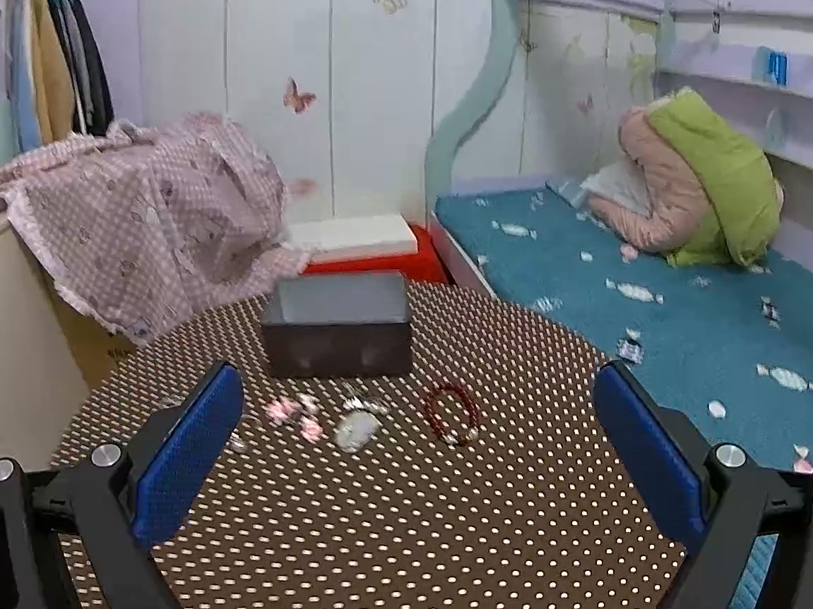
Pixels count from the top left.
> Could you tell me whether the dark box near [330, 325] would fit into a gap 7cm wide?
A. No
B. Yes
A.
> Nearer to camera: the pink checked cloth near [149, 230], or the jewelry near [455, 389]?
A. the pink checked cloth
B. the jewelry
B.
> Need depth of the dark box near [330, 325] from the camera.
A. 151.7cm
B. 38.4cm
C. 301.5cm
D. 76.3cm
B.
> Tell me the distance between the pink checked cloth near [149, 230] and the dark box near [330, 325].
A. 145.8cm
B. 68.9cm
B.
